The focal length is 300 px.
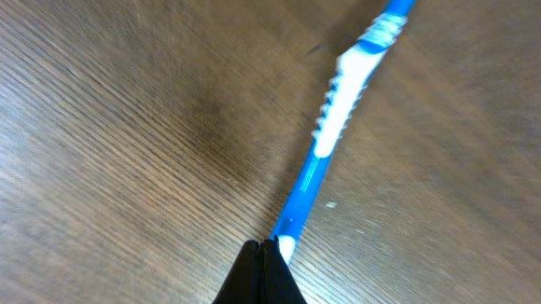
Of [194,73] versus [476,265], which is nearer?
[194,73]

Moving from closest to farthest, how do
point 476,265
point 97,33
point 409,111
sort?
point 97,33, point 409,111, point 476,265

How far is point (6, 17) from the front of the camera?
0.09 meters

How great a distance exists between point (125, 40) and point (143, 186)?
0.05 meters

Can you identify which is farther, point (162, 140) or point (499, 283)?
point (499, 283)

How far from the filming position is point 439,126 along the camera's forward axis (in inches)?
4.73

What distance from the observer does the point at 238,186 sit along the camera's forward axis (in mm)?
114

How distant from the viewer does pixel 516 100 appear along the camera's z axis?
12.2 centimetres

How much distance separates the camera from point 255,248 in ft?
0.28

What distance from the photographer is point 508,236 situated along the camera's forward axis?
0.14 m

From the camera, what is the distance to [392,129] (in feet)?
0.39

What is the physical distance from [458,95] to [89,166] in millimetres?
140

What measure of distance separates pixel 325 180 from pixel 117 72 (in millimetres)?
84

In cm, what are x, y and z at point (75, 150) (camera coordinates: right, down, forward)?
(-6.8, 0.0, 10.3)

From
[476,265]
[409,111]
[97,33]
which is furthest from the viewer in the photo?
[476,265]

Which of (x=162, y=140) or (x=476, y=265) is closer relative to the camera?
(x=162, y=140)

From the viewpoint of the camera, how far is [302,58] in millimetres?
107

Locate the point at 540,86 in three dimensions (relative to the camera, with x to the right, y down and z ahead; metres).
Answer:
(0.108, -0.026, 0.123)

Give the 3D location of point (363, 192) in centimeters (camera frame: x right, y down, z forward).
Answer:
(3.7, 1.6, 12.2)

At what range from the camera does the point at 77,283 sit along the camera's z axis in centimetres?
11.3

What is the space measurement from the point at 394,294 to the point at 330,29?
4.51 inches

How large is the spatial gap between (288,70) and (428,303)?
12.1 cm

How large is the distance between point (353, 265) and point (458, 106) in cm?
7.7
